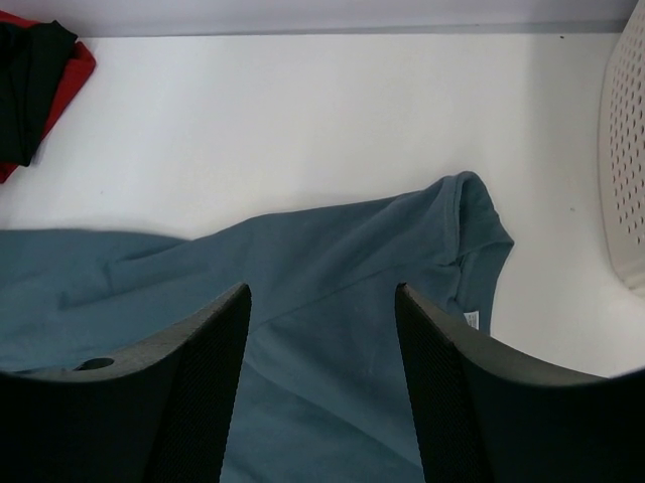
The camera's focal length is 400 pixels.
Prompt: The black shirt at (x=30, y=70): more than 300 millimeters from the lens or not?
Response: Yes

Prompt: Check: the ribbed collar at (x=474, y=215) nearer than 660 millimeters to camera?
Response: Yes

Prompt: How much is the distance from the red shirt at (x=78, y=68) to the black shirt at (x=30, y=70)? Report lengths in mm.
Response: 53

